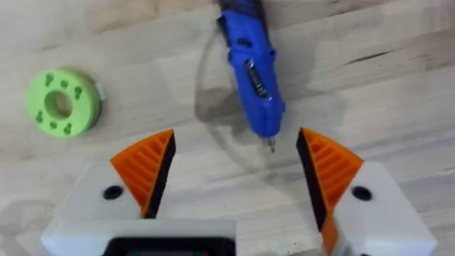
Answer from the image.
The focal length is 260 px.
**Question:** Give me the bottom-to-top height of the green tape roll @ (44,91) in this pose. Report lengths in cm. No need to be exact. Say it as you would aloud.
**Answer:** two centimetres

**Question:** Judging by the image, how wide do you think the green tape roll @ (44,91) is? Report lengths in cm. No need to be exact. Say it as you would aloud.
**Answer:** nine centimetres

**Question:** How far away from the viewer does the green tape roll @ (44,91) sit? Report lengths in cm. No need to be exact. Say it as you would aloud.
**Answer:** thirty-three centimetres

